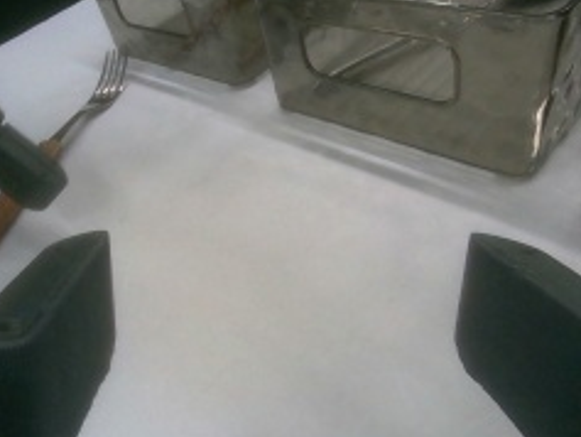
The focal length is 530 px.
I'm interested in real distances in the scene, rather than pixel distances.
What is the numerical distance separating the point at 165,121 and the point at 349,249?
167mm

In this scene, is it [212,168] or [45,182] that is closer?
[45,182]

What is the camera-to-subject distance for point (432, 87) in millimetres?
307

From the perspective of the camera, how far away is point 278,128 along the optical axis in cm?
31.1

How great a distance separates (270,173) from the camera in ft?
0.929

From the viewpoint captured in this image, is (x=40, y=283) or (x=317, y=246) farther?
(x=317, y=246)

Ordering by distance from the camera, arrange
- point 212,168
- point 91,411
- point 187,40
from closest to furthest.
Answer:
1. point 91,411
2. point 212,168
3. point 187,40

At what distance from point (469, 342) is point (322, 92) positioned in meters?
0.210

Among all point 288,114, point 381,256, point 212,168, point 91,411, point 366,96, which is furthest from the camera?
point 288,114

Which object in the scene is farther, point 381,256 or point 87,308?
point 381,256

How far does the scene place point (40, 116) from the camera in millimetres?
377

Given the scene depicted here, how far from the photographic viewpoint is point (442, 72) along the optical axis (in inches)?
12.50

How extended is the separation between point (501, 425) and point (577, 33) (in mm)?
146

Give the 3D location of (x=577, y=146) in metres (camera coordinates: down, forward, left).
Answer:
(-0.033, 0.257, -0.130)

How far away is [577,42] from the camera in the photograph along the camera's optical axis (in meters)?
0.218

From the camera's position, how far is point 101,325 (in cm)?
8.8

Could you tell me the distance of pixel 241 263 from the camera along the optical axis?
0.788ft

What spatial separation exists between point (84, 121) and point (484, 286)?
0.328 meters

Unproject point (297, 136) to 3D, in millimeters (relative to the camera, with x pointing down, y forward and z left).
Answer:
(-46, 303, -3)

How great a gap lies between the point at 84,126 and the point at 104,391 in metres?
0.212

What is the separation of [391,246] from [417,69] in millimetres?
138

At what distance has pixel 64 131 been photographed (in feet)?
1.123

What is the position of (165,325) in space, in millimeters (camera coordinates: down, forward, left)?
(45, 222, 53)
